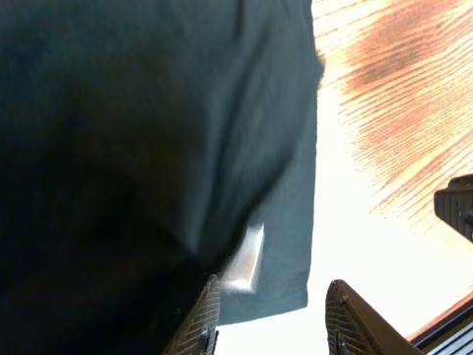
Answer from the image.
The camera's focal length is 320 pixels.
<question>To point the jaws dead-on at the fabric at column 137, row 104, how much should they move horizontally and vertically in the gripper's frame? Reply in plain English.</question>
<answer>Just 7.1 centimetres to the left and 3.4 centimetres up.</answer>
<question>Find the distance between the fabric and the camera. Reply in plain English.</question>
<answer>Estimated at 16.7 centimetres.</answer>
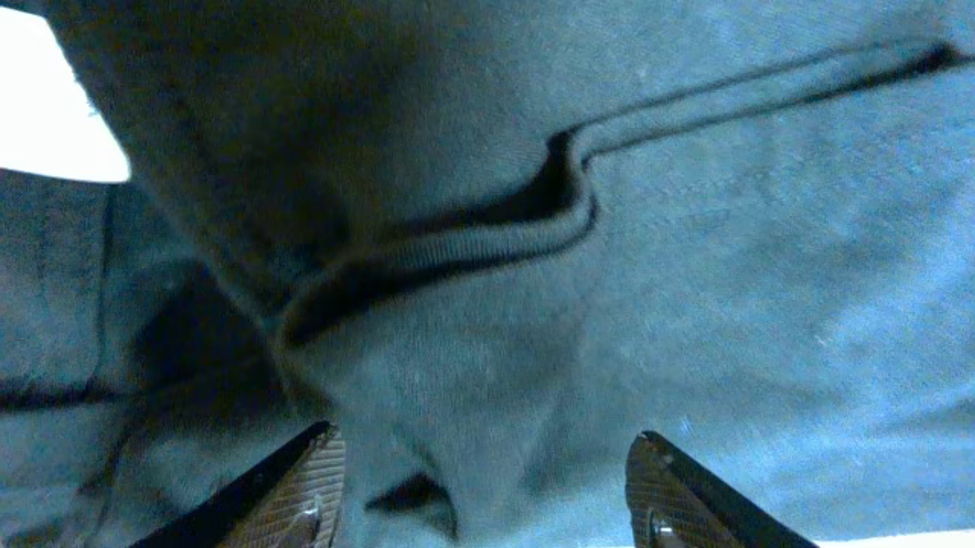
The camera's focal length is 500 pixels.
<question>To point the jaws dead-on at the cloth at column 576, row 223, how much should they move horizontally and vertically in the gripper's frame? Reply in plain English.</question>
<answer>Just 2.1 centimetres to the right and 3.3 centimetres up.</answer>
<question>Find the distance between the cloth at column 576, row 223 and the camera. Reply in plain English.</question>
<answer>Estimated at 11.3 centimetres.</answer>
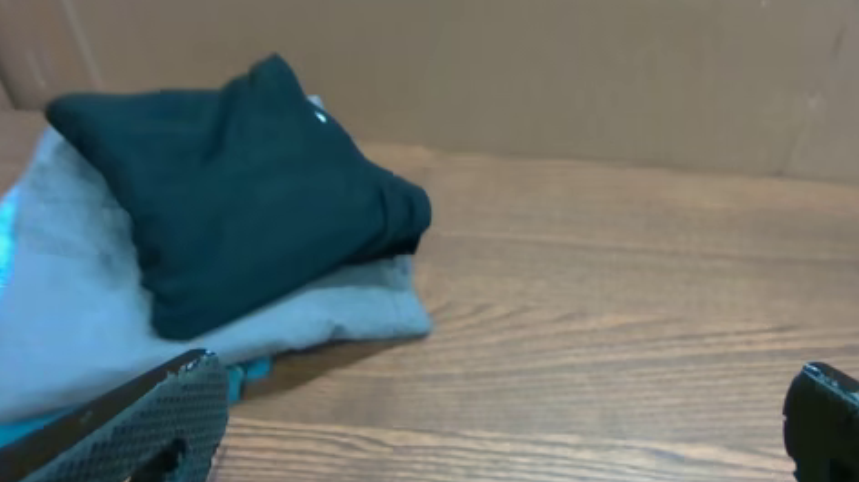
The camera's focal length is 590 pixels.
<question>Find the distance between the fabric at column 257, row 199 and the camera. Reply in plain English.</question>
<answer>Estimated at 39.1 centimetres.</answer>
